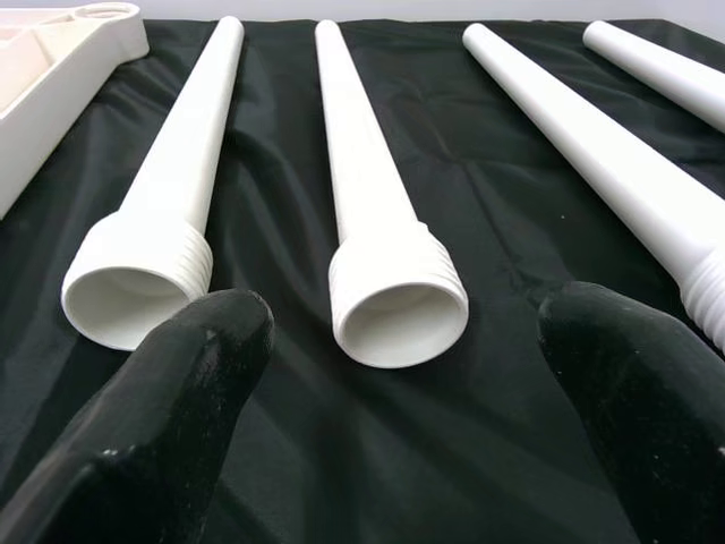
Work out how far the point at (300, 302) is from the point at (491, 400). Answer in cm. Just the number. 8.5
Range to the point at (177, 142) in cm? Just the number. 24.0
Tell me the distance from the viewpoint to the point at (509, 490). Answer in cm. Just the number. 13.8
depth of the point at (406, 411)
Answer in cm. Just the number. 15.8
